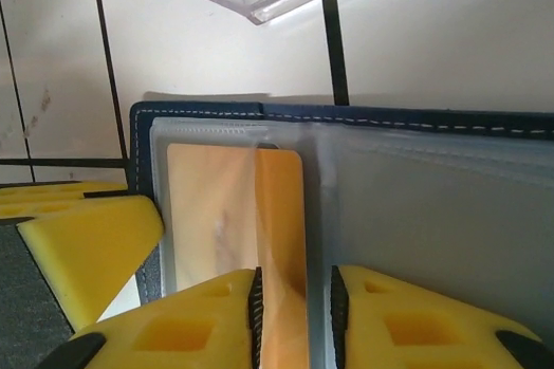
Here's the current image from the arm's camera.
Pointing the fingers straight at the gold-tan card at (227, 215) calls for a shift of 1.9cm left and 0.1cm up.
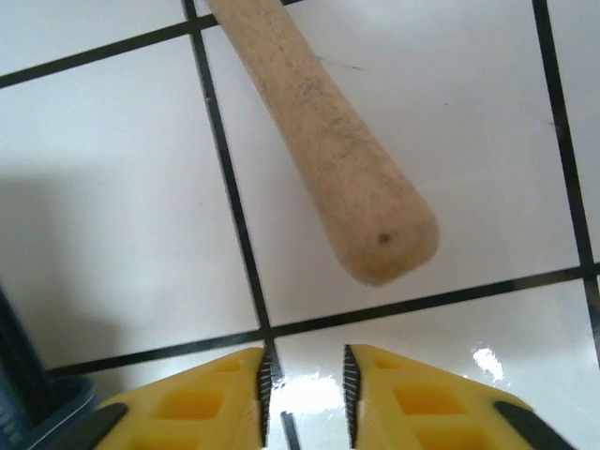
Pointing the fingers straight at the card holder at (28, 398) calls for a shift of 8.1cm left and 2.0cm down.
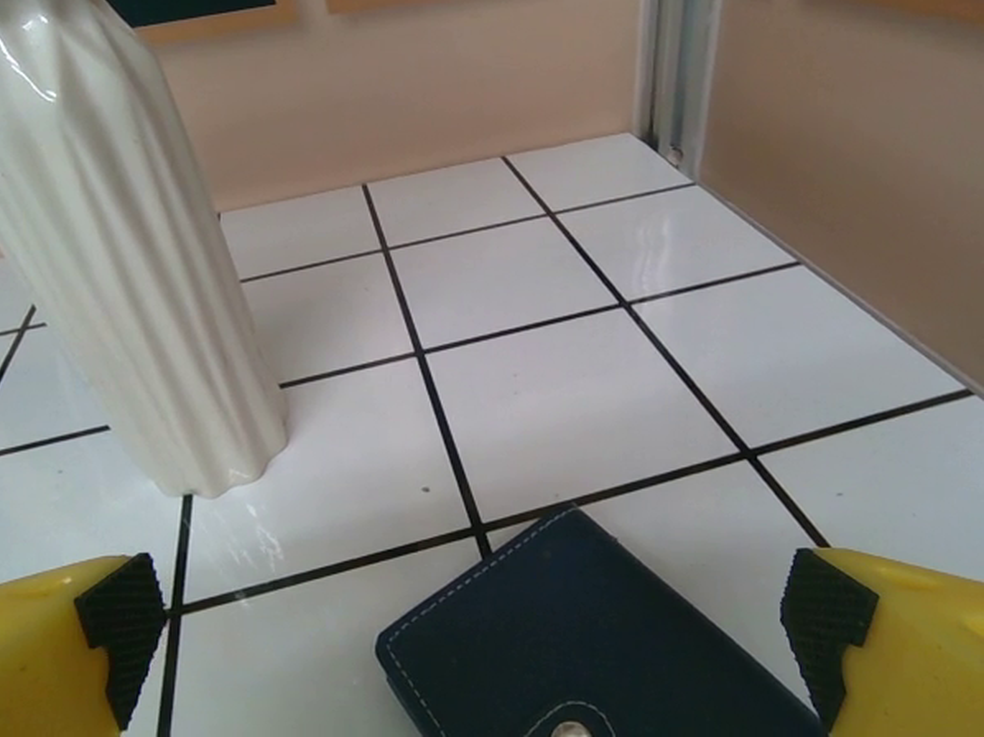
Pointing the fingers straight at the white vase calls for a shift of 9.7cm left and 1.9cm up.
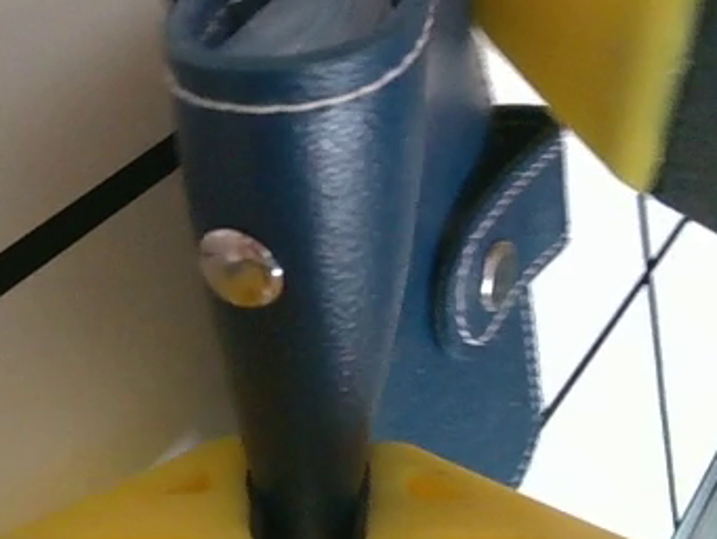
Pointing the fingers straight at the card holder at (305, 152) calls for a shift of 0.1cm left and 5.0cm up.
